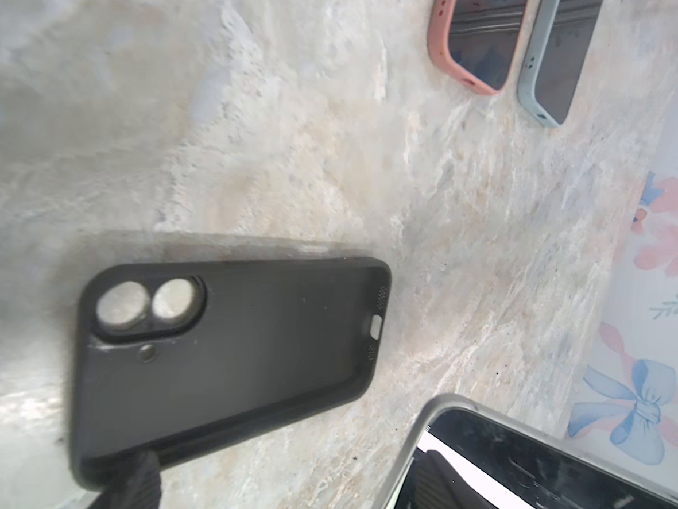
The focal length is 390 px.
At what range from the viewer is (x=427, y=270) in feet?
0.829

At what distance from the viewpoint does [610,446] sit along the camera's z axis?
26.56 inches

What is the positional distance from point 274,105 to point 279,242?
0.169ft

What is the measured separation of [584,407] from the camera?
70.1 centimetres

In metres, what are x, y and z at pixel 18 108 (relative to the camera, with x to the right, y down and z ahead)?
(-0.084, -0.036, 0.090)

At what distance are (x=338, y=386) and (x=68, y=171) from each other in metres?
0.163

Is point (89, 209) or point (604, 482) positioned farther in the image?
point (604, 482)

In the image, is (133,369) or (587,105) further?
(587,105)

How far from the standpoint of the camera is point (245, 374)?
0.166 meters

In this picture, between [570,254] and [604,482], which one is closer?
[604,482]

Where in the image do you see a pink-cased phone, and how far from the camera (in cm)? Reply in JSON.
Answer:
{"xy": [442, 27], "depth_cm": 19.4}

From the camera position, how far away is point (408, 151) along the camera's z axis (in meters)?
0.211

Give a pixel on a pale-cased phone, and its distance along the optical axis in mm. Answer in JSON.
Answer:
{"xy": [539, 74], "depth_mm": 275}

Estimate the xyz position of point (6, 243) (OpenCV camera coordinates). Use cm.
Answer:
(-9.2, -0.3, 9.4)

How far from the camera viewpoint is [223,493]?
173 mm

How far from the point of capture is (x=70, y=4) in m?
0.093

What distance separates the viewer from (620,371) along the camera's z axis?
0.674 metres

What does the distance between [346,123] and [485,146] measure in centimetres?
13.2

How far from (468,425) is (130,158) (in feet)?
0.494
